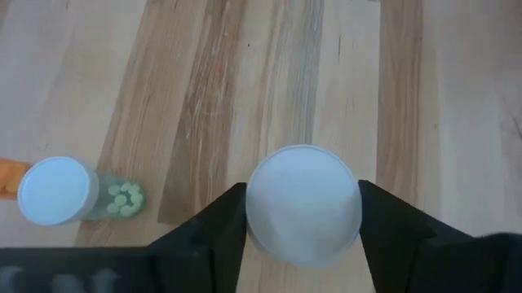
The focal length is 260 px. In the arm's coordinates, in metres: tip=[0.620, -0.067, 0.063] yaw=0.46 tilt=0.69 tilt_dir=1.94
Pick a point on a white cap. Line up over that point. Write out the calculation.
White cap: pixel (59, 190)
Going straight down, the gripper lands at: (287, 192)
Gap right in the picture ≈ -0.088 m
Gap up in the picture ≈ -0.001 m
Picture right, in the arm's axes = (cos(yaw), sin(yaw)) = (cos(0.46), sin(0.46)) = (0.896, 0.444)
Picture up, in the arm's axes = (-sin(yaw), cos(yaw)) = (-0.444, 0.896)
Move = gap right × picture right + gap up × picture up = -0.088 × (0.896, 0.444) + (-0.001) × (-0.444, 0.896) = (-0.078, -0.040) m
Goal = tip + move = (0.620, -0.067) + (-0.078, -0.040) = (0.542, -0.107) m
Length of the move = √((-0.078)² + (-0.040)²) = 0.088 m
Lined up before the move (within 0.02 m)? 0.088 ≥ 0.02, so no
